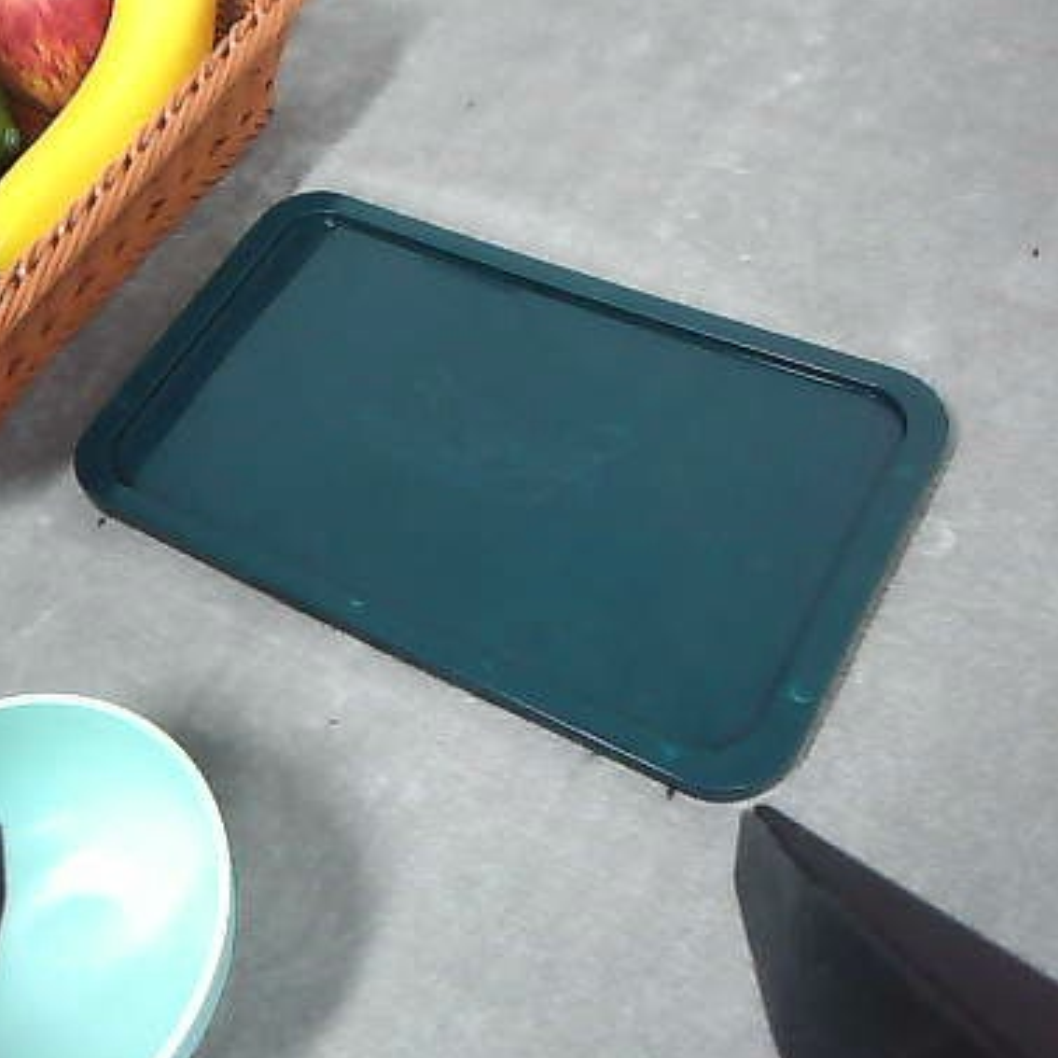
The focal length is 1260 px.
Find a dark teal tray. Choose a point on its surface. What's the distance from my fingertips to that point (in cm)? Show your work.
Where the fingertips would meet: at (379, 853), depth ≈ 12.3 cm
Dark teal tray: at (516, 482), depth ≈ 42.2 cm
Ahead = object depth - fingertip depth = 42.2 - 12.3 = 29.9 cm
Right of the fingertips ≈ 4.8 cm
Down from the fingertips ≈ -5.2 cm
Distance = sqrt(ahead^2 + right^2 + down^2) = sqrt(29.9^2 + 4.8^2 + (-5.2)^2) = 30.7 cm
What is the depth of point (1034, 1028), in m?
0.08
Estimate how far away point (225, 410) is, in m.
0.46
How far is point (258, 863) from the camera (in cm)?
37.1
